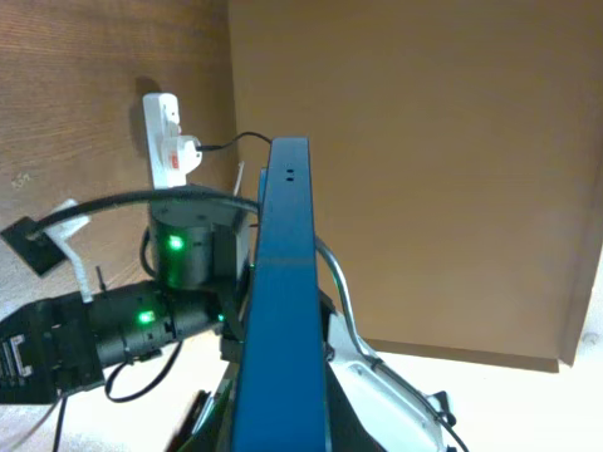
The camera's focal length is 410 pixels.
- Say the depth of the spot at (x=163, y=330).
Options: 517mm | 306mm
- 306mm
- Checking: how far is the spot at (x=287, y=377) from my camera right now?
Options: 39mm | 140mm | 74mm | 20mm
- 74mm
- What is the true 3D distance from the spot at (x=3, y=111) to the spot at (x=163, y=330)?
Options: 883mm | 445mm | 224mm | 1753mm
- 224mm
